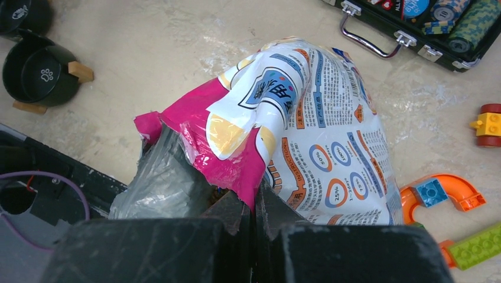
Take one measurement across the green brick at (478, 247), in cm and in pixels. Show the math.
Real span ~ 3.6 cm
Endpoints: (473, 235), (485, 260)
Span in the image = sqrt((485 - 473)**2 + (260 - 235)**2) = 28 px
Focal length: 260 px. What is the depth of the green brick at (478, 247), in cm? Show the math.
Depth = focal length * real span / span in the image = 260 * 3.6 / 28 = 33.4 cm
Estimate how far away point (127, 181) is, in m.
0.472
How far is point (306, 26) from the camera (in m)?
0.443
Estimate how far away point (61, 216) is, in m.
0.484
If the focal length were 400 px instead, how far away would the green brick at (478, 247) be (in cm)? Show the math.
Depth = focal length * real span / span in the image = 400 * 3.6 / 28 = 51.4 cm
